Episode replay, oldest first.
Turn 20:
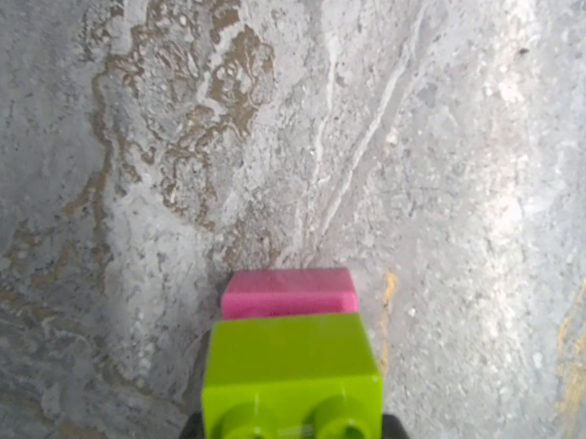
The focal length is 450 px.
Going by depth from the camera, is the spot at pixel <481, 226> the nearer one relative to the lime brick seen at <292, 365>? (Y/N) N
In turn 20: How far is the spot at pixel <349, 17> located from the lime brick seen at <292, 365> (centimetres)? 7.9 centimetres
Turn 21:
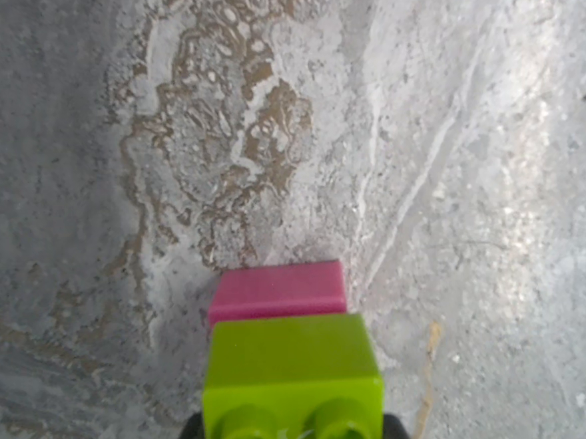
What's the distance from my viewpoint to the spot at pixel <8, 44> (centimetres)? 10.2 centimetres
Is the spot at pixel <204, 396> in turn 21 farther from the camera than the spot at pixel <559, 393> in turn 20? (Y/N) N
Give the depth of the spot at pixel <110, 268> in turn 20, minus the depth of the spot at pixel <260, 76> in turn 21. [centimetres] 2.1 centimetres
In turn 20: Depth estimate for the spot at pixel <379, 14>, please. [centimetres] 10.9 centimetres
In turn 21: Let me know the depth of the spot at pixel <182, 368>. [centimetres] 12.7 centimetres
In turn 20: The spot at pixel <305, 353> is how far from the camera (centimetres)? 8.3 centimetres
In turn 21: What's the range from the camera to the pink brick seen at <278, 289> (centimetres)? 10.7 centimetres
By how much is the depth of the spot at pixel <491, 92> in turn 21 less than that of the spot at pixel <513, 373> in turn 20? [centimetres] 2.4 centimetres
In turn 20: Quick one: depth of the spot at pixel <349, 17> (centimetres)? 11.0 centimetres
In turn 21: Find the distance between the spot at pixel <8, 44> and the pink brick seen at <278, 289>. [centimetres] 8.2 centimetres
